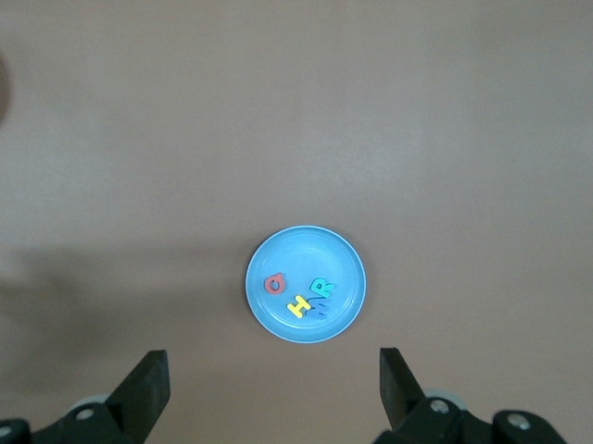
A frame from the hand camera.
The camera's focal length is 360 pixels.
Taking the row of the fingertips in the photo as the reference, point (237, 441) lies below it.
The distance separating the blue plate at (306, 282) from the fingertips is 0.45 meters.
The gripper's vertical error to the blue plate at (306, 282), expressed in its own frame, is 0.09 meters down.
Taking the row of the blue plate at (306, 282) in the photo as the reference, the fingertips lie below it.
